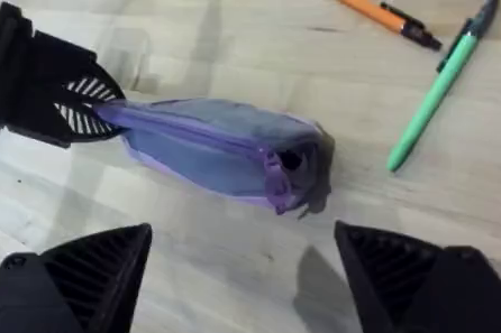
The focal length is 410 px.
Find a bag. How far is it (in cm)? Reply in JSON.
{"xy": [240, 149], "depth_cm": 28.8}
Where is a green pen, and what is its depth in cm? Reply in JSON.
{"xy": [475, 27], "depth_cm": 29.9}
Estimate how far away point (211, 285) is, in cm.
38.7
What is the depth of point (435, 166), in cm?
30.6
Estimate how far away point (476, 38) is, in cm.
30.2
